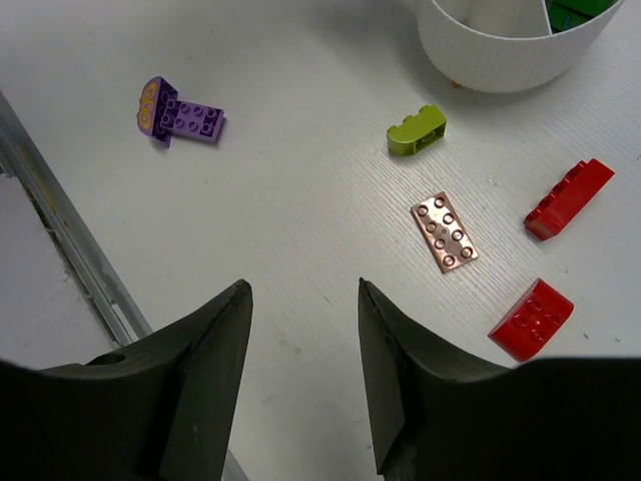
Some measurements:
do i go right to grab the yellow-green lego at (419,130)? Yes
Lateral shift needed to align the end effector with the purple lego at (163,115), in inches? 6.1 inches left
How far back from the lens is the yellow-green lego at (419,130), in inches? 12.8 inches
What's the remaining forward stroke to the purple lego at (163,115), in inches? 10.6 inches
